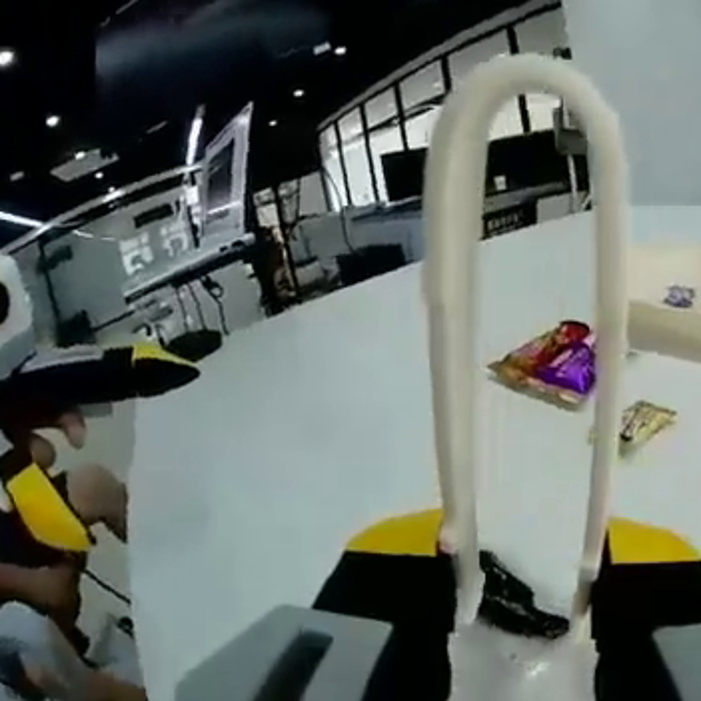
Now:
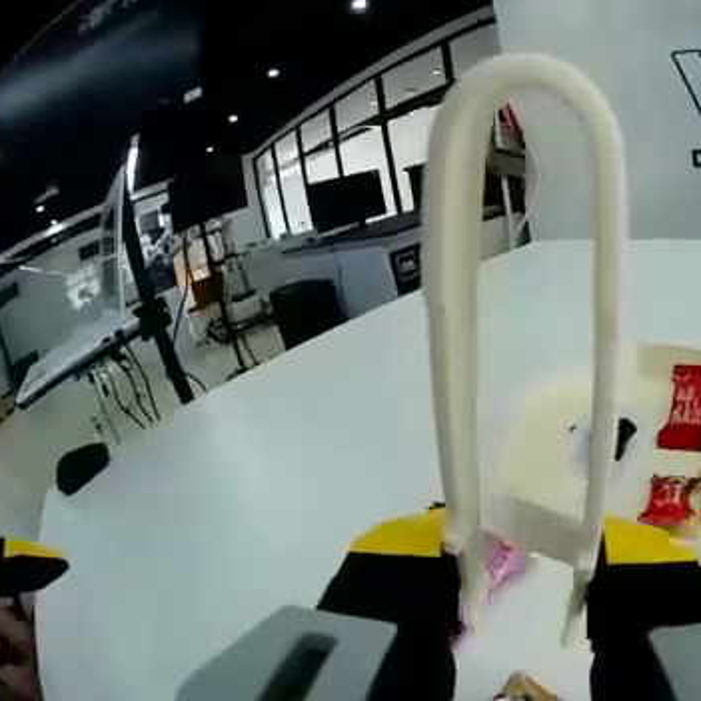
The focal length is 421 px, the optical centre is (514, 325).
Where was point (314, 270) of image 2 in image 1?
[382, 236]
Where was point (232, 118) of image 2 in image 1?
[298, 93]
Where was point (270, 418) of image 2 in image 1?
[394, 304]
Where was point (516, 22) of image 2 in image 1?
[580, 9]
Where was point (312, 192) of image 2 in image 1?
[379, 164]
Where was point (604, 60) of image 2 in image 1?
[666, 48]
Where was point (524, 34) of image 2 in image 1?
[588, 21]
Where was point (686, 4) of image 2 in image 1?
out of view
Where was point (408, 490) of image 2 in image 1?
[535, 327]
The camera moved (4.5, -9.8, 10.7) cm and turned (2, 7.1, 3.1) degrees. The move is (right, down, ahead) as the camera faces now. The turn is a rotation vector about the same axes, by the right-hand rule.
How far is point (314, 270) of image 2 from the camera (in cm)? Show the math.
In image 1: (382, 236)
Lens distortion: too large to triangulate
Estimated depth ≈ 236.5 cm
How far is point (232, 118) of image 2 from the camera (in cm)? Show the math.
In image 1: (298, 93)
Lens distortion: too large to triangulate
Estimated depth ≈ 396.7 cm
